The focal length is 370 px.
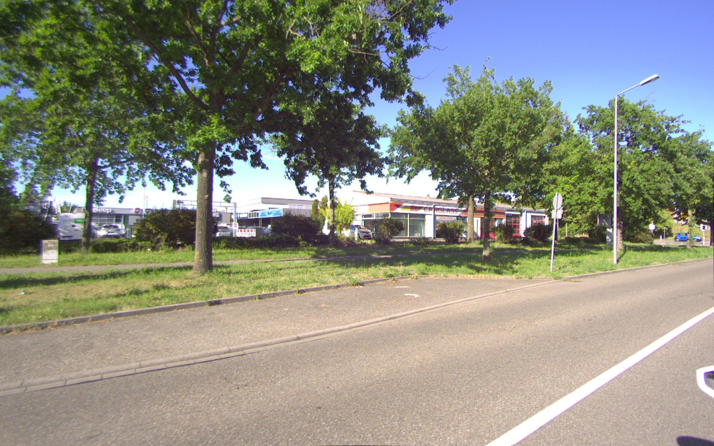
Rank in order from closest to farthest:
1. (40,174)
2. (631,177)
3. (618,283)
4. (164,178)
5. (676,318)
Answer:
(676,318) < (618,283) < (40,174) < (164,178) < (631,177)

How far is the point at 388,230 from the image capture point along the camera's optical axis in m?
25.1

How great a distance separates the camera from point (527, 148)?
15.6 metres

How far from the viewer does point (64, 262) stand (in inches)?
519

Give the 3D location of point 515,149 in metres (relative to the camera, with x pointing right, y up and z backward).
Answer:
(6.59, 3.08, -15.49)

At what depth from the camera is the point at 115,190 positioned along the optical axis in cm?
1744

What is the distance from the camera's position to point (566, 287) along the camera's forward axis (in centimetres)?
1044

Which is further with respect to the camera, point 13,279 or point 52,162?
point 52,162

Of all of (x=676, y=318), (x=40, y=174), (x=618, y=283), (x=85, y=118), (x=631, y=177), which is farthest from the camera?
(x=631, y=177)

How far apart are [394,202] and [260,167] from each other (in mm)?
22617

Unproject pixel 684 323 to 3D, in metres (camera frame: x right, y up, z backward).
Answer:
(5.46, -1.58, -6.15)

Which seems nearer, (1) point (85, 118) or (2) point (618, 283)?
(2) point (618, 283)

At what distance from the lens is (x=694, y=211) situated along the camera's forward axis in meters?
36.1

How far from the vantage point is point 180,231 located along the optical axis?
18.4 metres

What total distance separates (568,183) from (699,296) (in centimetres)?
1626

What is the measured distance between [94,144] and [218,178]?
27.6ft

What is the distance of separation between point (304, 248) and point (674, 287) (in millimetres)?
15100

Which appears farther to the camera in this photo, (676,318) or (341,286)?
(341,286)

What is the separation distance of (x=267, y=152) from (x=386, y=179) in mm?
11427

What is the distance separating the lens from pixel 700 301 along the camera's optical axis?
830cm

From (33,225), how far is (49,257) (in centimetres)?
405

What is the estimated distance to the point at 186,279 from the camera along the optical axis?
9336 mm

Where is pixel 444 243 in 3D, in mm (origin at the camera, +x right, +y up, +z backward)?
(6197, -1256, -26614)
